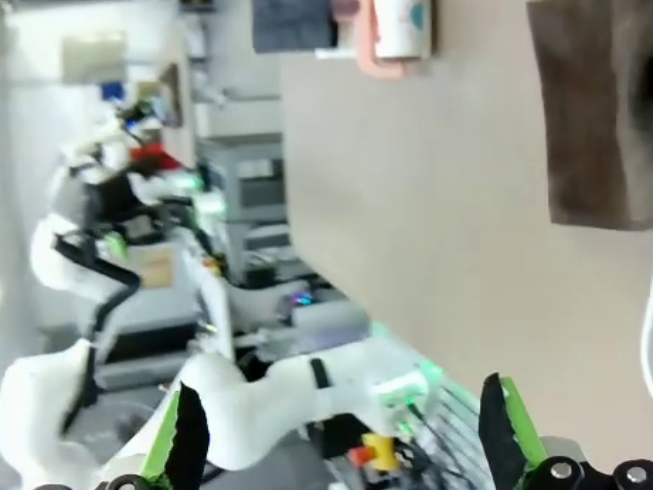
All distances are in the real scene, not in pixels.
the spot at pixel 530,105 to the spot at pixel 245,279 straight line: 200 cm
the spot at pixel 210,40 to the spot at pixel 201,196 straight line: 379 cm
the spot at pixel 216,309 to the spot at pixel 519,6 straight line: 222 cm
the spot at pixel 519,6 observed depth: 36 cm
the spot at pixel 210,40 camera range: 529 cm
nearest pick (the spot at pixel 250,274, the spot at pixel 530,105): the spot at pixel 530,105
